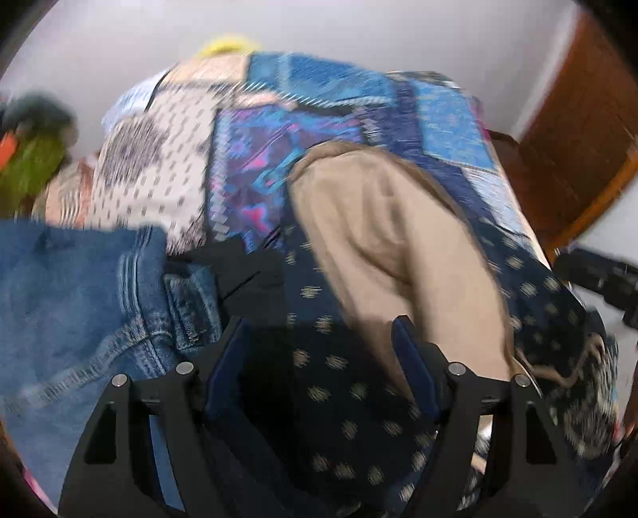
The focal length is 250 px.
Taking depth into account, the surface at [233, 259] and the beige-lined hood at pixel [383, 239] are 12 cm apart.
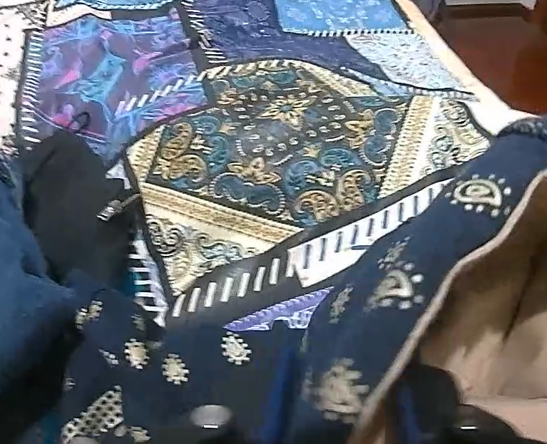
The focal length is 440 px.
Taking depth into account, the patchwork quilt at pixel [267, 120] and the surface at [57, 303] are 17 cm apart.
